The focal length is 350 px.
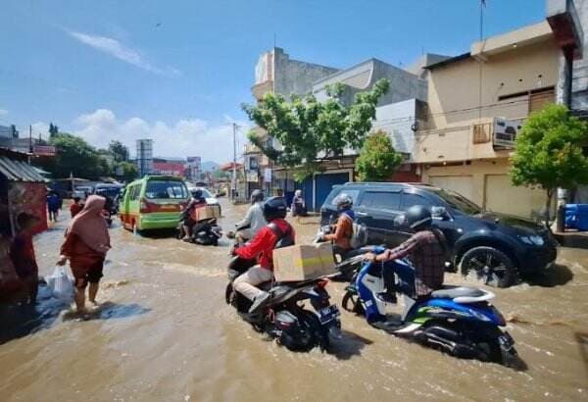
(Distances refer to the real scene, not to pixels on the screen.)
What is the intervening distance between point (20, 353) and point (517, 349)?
5.44 m

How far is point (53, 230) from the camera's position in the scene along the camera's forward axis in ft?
50.7

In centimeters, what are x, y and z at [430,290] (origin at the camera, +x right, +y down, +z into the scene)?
(145, 95, 376)

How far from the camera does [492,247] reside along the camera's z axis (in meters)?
6.07

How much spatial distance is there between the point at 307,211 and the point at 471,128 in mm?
11147

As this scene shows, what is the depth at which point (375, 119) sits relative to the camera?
1775cm

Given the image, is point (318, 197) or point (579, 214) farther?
point (318, 197)

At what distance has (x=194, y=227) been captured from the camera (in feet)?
35.3

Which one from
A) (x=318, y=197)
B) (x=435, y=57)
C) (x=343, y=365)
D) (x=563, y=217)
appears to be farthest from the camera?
(x=435, y=57)

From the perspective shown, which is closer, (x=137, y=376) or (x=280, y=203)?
(x=137, y=376)

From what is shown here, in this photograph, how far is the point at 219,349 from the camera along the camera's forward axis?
3.90m

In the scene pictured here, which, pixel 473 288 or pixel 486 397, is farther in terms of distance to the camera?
pixel 473 288

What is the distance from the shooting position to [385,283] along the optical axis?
4.38 m

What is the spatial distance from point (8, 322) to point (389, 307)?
5.21 m

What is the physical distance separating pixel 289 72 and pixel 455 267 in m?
27.3

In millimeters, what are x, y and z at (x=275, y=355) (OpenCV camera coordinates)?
(-190, 1619, 3721)

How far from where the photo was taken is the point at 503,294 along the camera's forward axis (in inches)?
225

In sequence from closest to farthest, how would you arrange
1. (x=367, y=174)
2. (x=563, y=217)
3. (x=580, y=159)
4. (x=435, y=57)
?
(x=580, y=159) < (x=563, y=217) < (x=367, y=174) < (x=435, y=57)

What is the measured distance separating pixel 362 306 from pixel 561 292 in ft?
12.0

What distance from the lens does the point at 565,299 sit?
5625 millimetres

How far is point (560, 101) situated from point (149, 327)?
14644mm

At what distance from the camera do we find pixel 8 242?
490 centimetres

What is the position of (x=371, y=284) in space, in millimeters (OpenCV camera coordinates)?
(963, 1036, 4387)
